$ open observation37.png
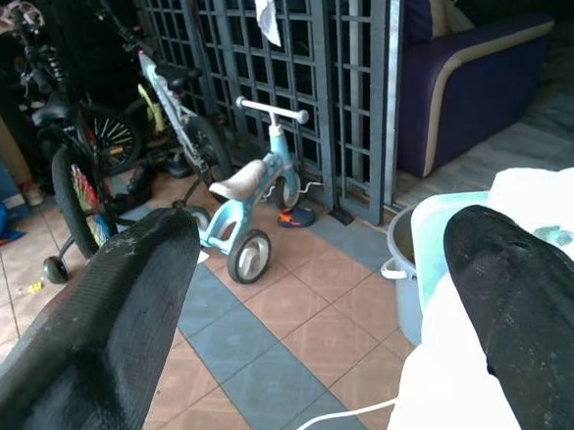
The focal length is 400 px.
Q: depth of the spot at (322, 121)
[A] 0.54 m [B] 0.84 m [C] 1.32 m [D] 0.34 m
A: [C]
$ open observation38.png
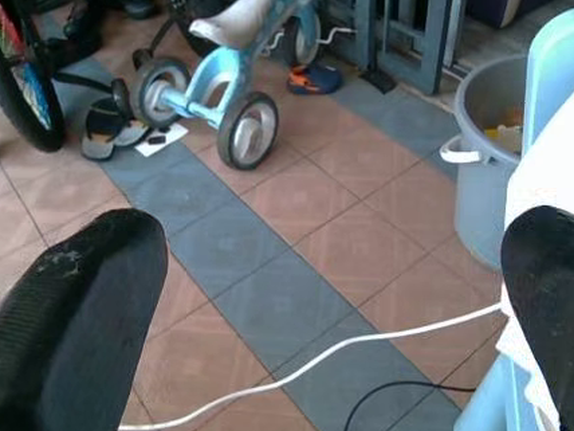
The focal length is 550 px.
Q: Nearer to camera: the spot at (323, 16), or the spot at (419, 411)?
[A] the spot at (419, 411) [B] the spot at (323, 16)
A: [A]
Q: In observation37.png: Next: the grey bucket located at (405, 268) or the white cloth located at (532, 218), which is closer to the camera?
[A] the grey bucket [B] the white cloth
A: [B]
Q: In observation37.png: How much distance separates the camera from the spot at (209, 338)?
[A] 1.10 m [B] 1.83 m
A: [A]
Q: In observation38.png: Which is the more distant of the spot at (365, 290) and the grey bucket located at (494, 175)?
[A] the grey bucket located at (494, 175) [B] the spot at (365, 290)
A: [B]
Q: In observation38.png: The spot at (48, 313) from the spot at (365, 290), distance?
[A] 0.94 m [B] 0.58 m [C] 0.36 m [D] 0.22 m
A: [A]
